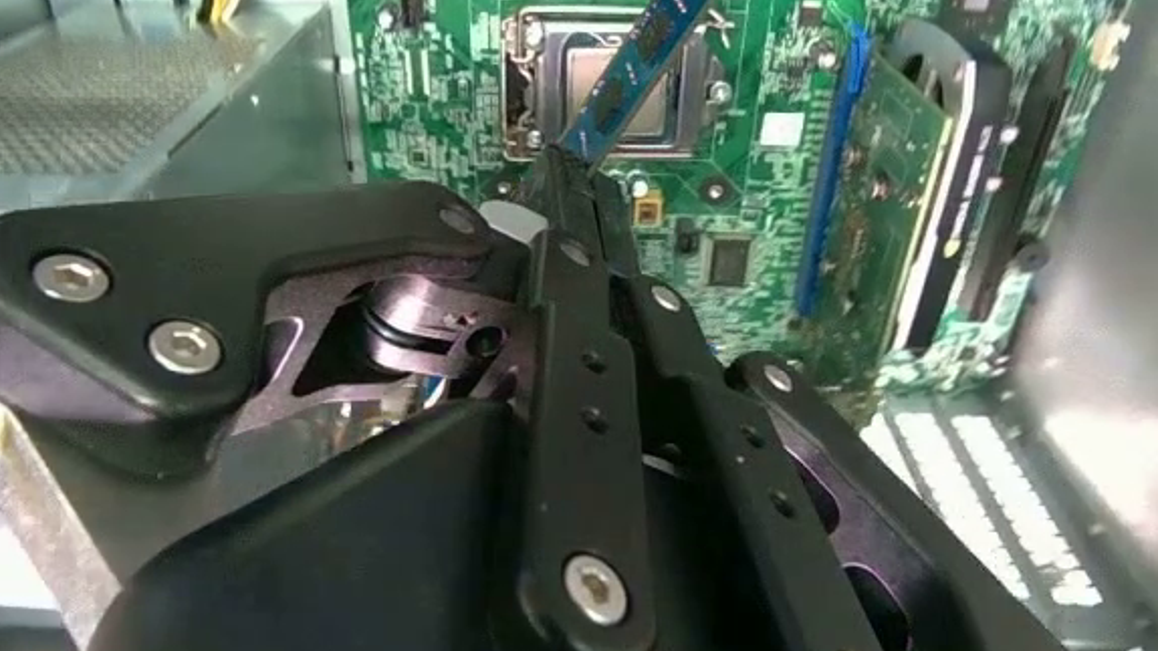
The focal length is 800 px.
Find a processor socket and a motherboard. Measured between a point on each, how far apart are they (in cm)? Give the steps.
Processor socket: pixel (559, 47), depth ≈ 25.7 cm
Motherboard: pixel (846, 162), depth ≈ 25.0 cm
Difference across the image ≈ 9.7 cm
Depth difference = 25.7 - 25.0 = 0.7 cm
Total distance = sqrt(difference across the image^2 + depth difference^2) = sqrt(9.7^2 + 0.7^2) = 9.7 cm
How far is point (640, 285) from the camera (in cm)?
13.3
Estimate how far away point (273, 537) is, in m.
0.064
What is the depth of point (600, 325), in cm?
10.6
